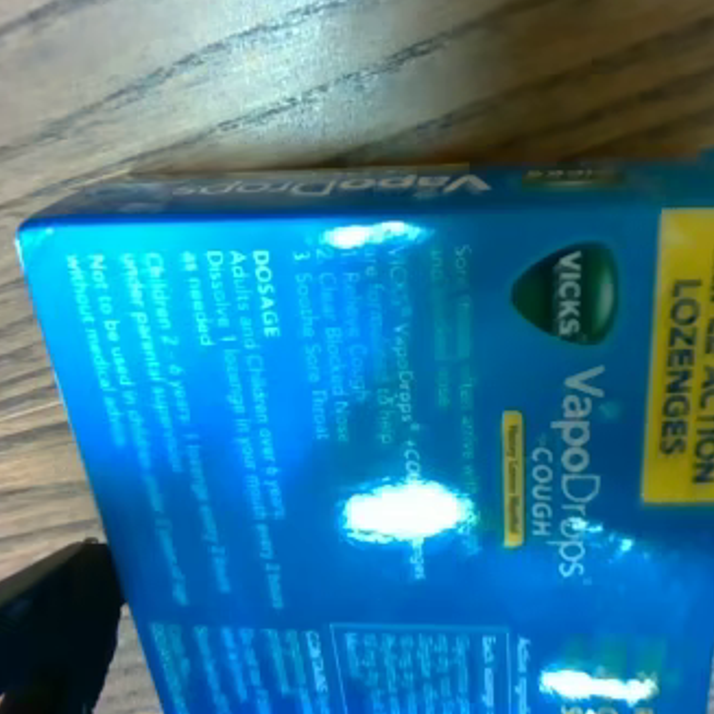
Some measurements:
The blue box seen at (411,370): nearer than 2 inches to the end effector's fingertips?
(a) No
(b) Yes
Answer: (b)
